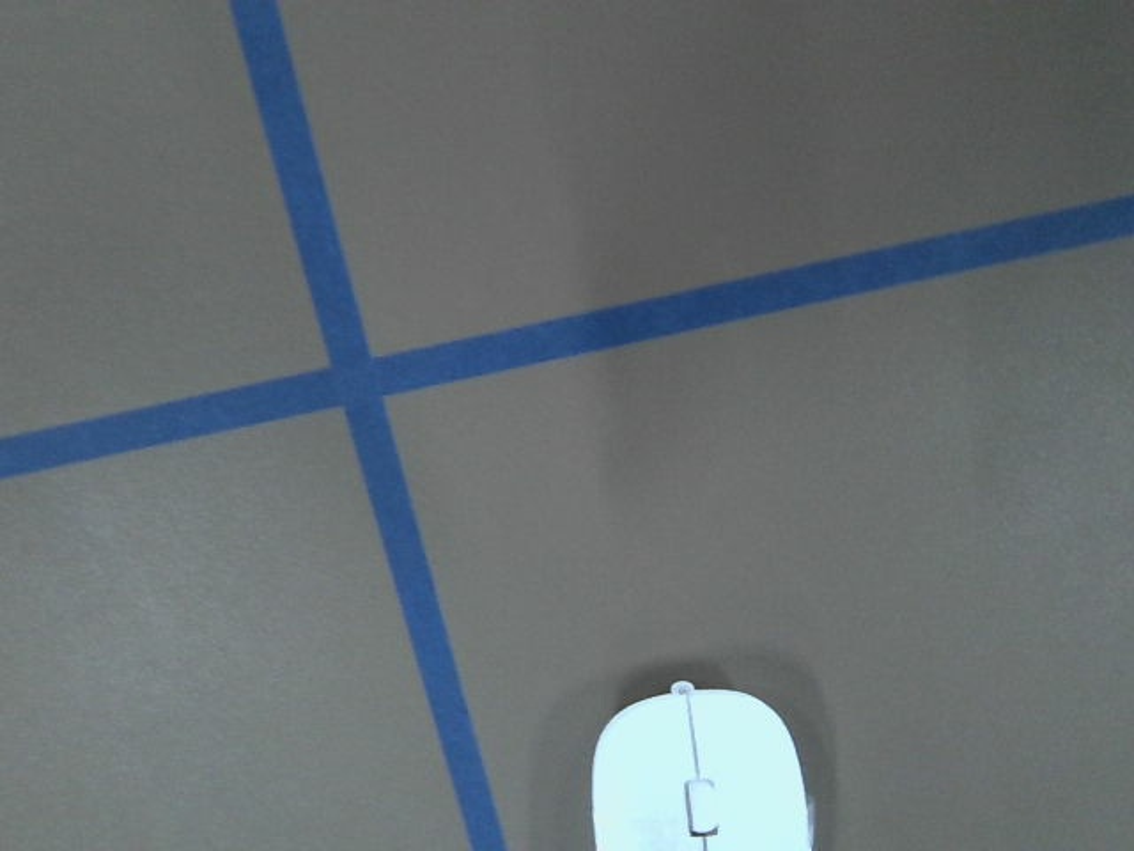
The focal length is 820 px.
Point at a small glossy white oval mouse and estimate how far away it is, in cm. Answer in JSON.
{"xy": [699, 772], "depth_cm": 23.1}
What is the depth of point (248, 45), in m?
0.19
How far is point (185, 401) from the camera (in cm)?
20.7
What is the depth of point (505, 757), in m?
0.24
